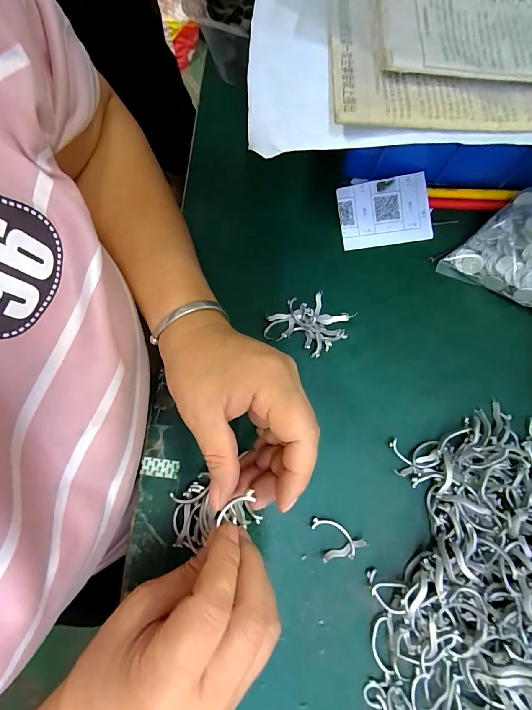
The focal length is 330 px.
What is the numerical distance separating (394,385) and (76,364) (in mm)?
220

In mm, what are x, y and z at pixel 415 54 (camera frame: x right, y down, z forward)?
(86, -172, 189)

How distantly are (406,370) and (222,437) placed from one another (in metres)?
0.166

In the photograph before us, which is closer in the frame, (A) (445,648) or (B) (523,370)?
(A) (445,648)

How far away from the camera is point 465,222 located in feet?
0.921

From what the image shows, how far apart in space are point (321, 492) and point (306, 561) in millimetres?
46

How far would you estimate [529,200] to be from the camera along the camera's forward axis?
0.864ft

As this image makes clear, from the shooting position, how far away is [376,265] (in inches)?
10.96

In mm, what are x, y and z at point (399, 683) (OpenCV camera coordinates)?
(86, 213, 214)

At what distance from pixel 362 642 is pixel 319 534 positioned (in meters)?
0.073

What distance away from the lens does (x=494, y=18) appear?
0.200 m

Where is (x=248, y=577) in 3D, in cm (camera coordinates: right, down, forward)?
(-0.9, 11.1, 16.5)

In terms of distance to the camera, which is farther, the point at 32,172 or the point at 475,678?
the point at 475,678

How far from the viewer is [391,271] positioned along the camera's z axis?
0.908 feet

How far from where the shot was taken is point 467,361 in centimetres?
26.8

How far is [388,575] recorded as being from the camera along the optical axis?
0.757 feet

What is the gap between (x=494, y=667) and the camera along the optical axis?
209 mm

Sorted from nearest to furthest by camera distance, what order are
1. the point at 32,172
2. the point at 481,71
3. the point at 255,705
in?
the point at 32,172
the point at 481,71
the point at 255,705

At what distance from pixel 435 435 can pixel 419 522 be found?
0.063m

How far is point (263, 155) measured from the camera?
222mm

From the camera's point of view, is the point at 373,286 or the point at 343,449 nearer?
the point at 343,449

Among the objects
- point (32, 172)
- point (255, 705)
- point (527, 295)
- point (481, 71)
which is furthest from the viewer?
point (527, 295)

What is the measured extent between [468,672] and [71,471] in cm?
28.0
